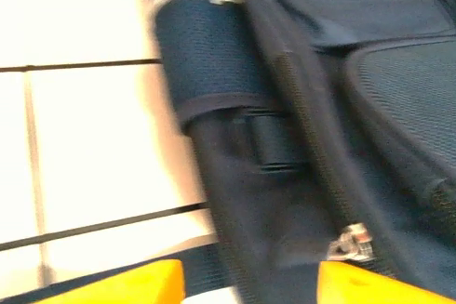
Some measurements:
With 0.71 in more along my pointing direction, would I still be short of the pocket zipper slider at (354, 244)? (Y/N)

Y

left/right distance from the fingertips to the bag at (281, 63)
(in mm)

15 right

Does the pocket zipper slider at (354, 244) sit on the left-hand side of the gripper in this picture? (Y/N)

N

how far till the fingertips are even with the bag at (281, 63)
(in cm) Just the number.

10.7

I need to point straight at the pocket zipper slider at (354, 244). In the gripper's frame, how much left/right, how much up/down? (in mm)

41 right; 27 down

